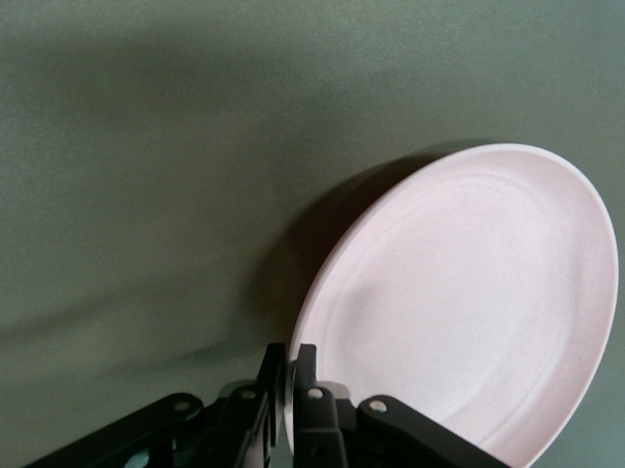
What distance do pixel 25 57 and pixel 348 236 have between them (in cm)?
11.7

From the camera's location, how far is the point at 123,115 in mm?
122

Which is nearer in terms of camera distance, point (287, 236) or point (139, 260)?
point (139, 260)

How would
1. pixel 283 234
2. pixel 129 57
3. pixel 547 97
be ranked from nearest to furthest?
1. pixel 129 57
2. pixel 283 234
3. pixel 547 97

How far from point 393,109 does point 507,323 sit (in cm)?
14.0

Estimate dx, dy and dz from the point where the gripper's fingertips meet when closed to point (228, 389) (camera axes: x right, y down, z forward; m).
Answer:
(-0.029, 0.006, 0.005)

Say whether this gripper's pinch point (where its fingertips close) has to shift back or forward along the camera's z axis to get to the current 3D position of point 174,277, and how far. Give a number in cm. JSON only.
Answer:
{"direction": "back", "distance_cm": 1.9}

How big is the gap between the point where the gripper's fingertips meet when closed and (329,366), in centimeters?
2.0

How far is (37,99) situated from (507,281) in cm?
21.9

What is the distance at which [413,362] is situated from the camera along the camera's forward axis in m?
0.198

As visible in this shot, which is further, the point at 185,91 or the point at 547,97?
the point at 547,97

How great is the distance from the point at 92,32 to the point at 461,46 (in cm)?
14.1

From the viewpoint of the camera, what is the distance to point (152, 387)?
15.7 cm

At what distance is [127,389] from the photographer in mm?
152

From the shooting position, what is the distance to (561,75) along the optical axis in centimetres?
19.1

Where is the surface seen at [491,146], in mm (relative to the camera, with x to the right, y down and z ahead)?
(75, -39, 161)

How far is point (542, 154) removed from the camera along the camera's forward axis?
0.168 m

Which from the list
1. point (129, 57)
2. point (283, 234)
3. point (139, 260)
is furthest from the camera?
point (283, 234)

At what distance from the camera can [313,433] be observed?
9.2 cm

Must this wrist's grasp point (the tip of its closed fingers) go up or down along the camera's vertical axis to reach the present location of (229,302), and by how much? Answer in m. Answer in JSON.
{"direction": "up", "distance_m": 0.035}

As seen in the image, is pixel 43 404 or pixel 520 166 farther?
pixel 520 166

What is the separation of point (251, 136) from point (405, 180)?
6.3cm

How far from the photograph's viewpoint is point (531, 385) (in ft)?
0.736

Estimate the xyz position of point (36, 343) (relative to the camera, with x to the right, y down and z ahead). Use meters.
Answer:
(-0.099, 0.038, 0.133)

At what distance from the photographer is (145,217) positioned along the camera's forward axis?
0.135m

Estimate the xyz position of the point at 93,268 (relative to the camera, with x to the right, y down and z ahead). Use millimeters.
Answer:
(-79, 11, 133)

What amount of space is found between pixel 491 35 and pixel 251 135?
11.8 centimetres
